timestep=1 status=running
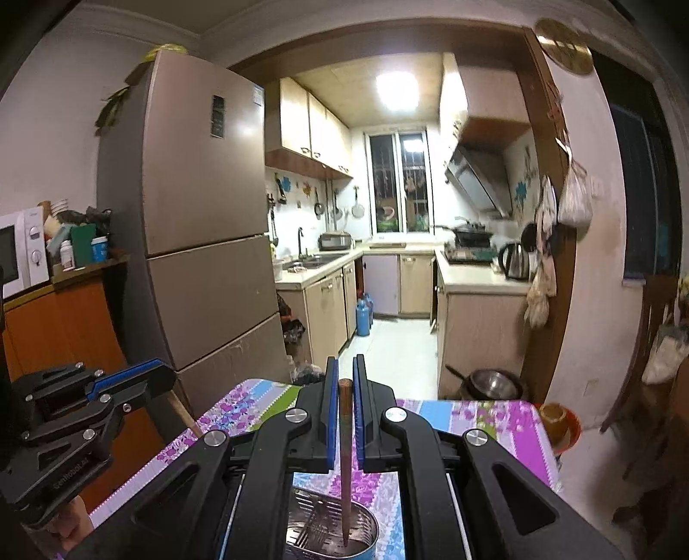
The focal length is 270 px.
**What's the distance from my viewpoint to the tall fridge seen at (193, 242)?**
71.5 cm

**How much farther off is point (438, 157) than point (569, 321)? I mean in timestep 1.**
189.2 cm

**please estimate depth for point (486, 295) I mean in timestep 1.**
122.4 cm

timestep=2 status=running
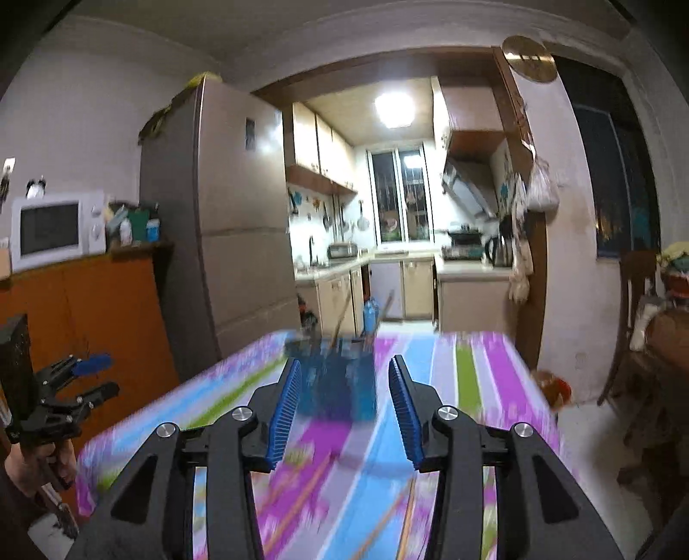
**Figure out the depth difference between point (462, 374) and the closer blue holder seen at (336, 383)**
11.8 cm

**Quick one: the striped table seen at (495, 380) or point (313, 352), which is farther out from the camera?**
the striped table seen at (495, 380)

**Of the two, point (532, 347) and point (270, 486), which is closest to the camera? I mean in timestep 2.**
point (270, 486)

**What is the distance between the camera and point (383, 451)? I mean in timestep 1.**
6.9 cm

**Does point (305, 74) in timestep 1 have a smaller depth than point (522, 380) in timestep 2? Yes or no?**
no

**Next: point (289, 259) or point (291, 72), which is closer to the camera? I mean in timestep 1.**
point (291, 72)

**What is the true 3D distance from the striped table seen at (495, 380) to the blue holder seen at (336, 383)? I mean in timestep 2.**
32.9 cm

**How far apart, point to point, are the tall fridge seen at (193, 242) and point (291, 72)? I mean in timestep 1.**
121.8 cm

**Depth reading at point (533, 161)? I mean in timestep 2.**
91.9 cm

